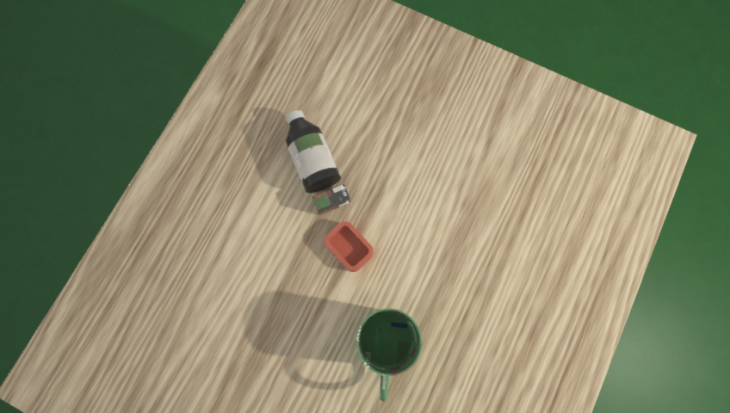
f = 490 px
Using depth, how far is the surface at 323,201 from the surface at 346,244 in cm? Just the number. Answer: 8.3
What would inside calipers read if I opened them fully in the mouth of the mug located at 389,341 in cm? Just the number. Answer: 8.6
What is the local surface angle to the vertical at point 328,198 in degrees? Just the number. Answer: 90
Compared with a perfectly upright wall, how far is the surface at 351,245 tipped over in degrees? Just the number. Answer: 90
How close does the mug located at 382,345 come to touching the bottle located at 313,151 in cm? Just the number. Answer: 22.5
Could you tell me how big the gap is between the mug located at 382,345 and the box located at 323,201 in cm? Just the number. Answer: 18.6
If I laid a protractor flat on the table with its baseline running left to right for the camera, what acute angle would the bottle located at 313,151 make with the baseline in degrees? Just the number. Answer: 67
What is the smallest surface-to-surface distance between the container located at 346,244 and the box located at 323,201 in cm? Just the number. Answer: 3.0
